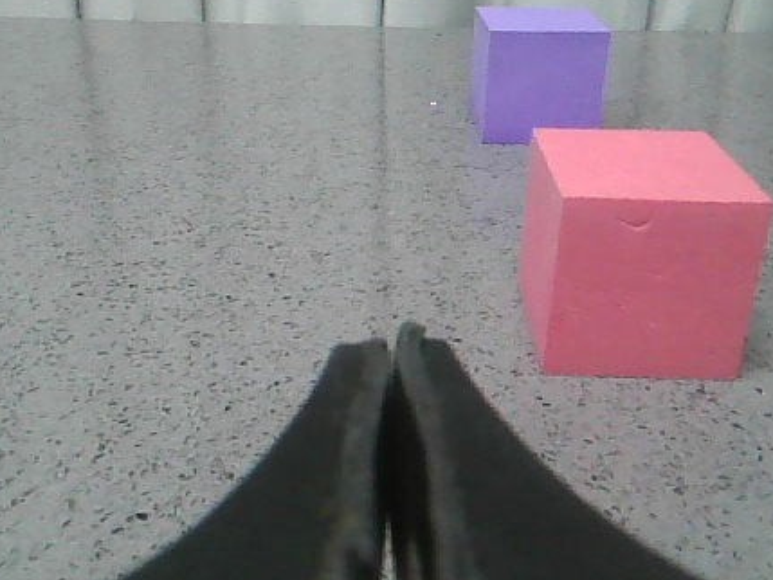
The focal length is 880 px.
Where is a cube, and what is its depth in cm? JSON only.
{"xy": [645, 224], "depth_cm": 25.0}
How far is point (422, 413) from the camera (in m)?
0.097
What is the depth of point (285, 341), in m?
0.285
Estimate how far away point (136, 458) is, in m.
0.233
